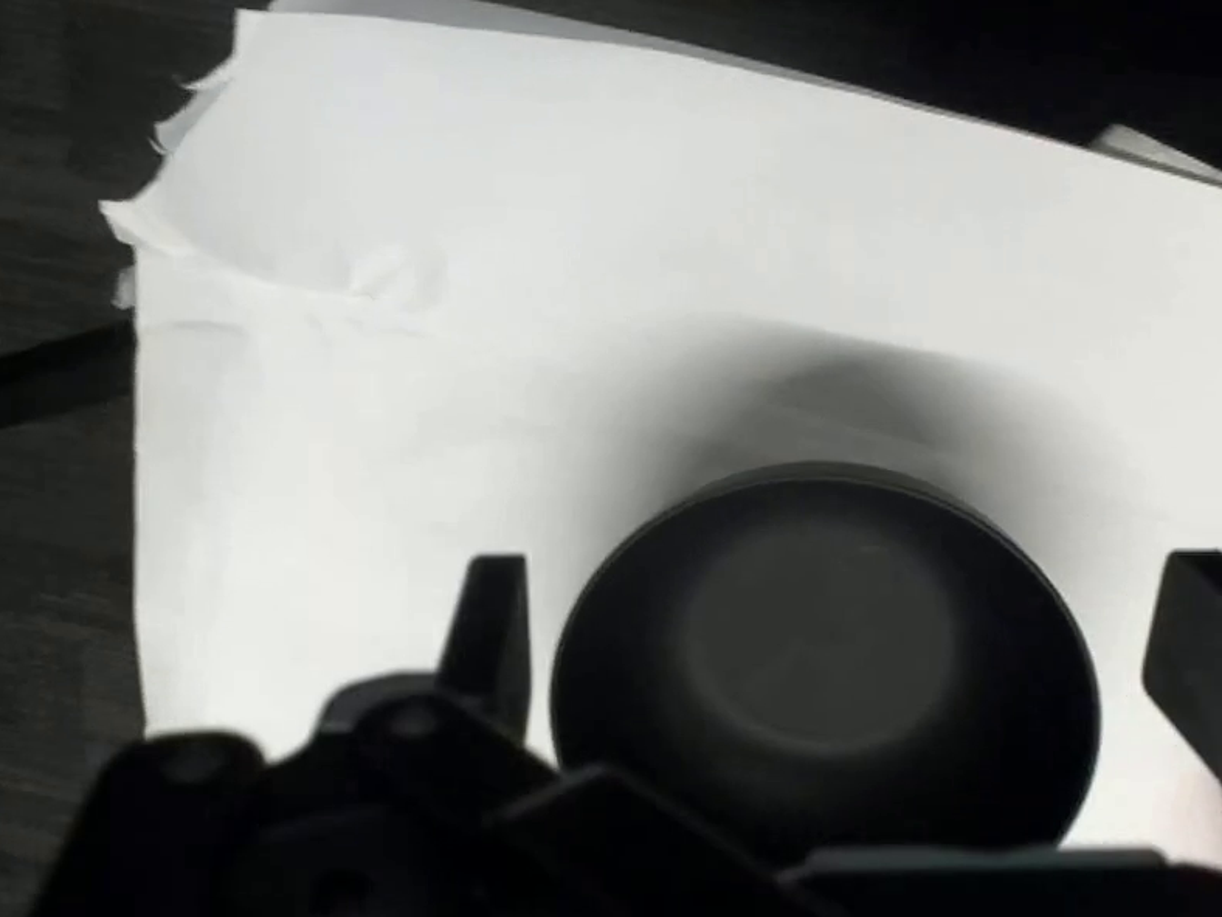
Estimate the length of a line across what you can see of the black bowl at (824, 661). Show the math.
Real span: about 16.7 cm
Edge pixels: (553, 678), (1082, 644)
Span in the image = sqrt((1082 - 553)^2 + (678 - 644)^2) = 530 px
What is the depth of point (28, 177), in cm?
125.6
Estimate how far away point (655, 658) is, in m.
0.418
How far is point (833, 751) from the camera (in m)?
0.438
